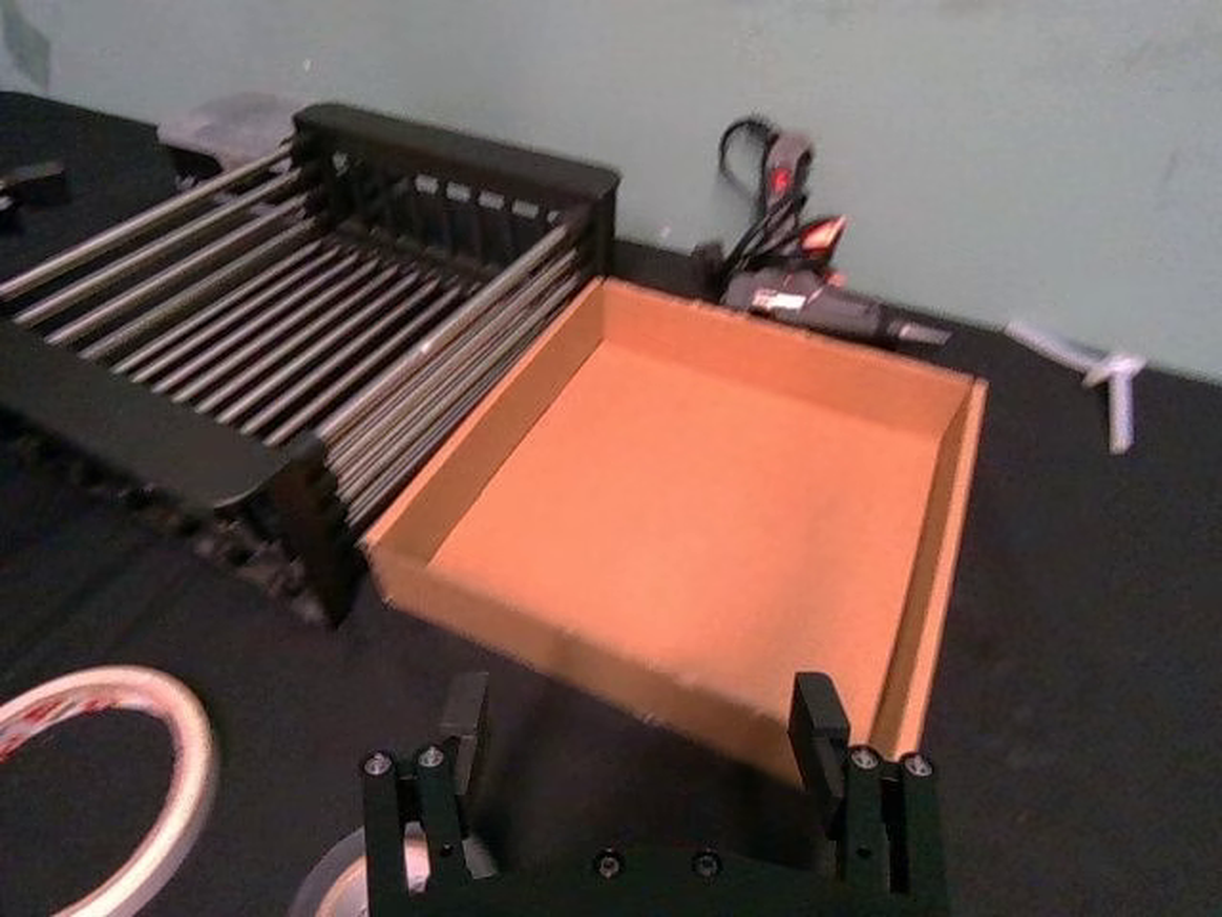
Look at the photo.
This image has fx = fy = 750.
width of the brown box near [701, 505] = 20.1 centimetres.
